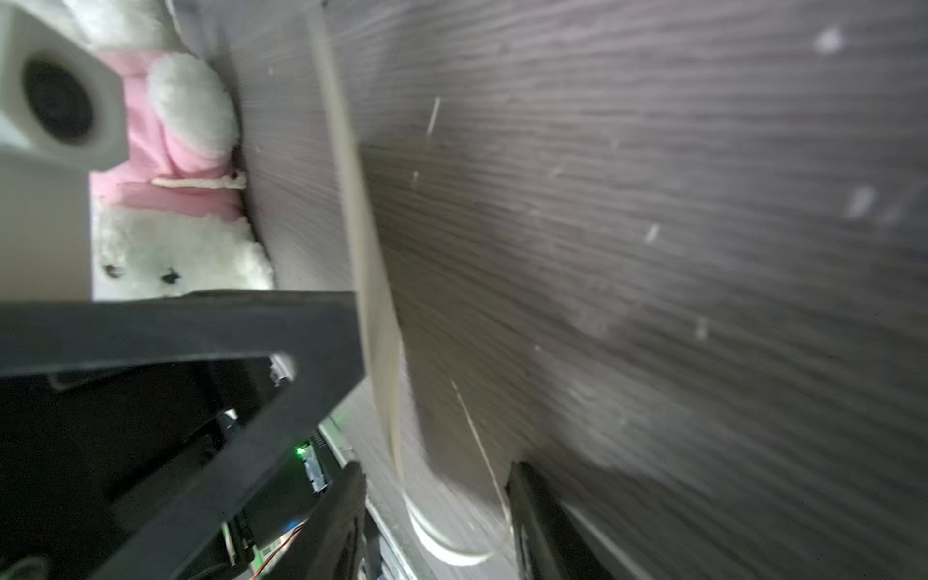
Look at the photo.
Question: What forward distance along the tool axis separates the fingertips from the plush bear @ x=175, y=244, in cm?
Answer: 17.4 cm.

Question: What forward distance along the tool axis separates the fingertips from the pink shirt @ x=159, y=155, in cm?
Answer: 18.2 cm.

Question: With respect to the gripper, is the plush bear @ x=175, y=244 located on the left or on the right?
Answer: Left.

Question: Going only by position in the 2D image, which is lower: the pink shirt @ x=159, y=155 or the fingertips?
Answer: The fingertips.

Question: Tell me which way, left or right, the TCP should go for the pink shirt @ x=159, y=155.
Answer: Left.

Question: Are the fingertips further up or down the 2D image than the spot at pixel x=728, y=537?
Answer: Up.

